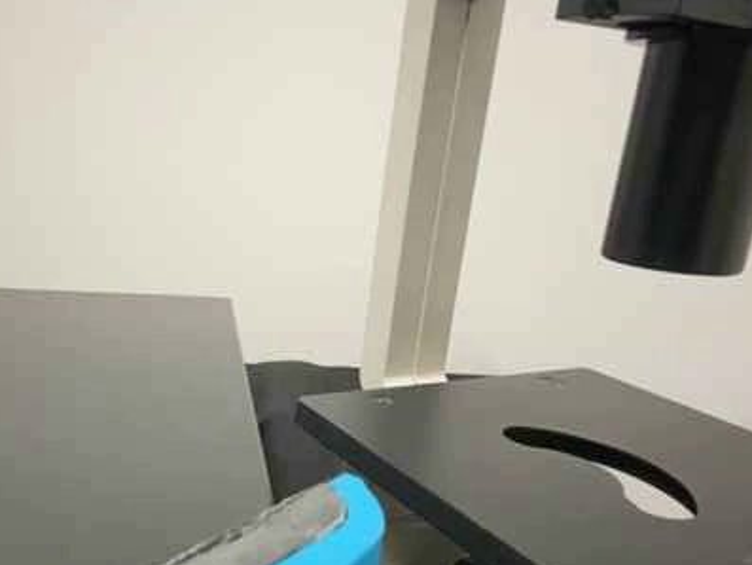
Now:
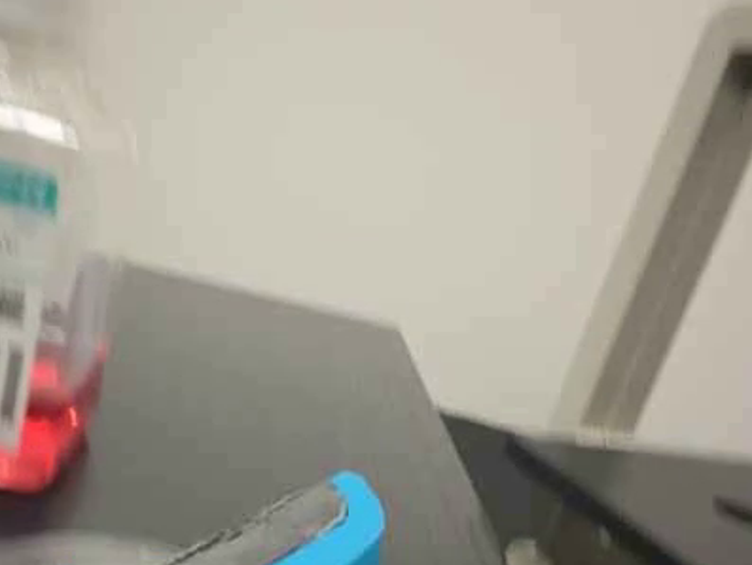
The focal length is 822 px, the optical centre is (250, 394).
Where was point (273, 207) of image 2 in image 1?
[103, 190]
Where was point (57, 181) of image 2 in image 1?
out of view
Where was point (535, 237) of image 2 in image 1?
[371, 175]
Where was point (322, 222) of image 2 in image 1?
[157, 197]
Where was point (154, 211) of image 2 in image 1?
out of view
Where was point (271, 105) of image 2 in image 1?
[76, 83]
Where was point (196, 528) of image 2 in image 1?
out of view
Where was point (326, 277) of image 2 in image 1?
[174, 252]
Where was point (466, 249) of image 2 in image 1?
[307, 198]
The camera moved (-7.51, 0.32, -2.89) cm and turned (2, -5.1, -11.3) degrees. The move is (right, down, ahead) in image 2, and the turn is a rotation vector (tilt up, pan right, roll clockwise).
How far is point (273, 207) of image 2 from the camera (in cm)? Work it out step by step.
Same point in image 1: (103, 190)
Lens distortion: small
With the camera's turn undone = (103, 190) rotated by (-2, 5.1, 11.3) degrees = (217, 205)
Shift in x = 217 − 273 = -56 px
Pixels from centre = 217 − 250 = -33 px
Depth = (focal length × move right − pixels from centre × move ahead) ÷ shift = (822 × (-7.51) − (-33) × (-2.89)) ÷ (-56) = (-6173.22 − 95.37) ÷ (-56) = -6268.59 ÷ (-56) = 111.9 cm
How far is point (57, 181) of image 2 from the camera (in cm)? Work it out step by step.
Same point in image 1: out of view, so can't triangulate
Estimated depth ≈ 26.0 cm
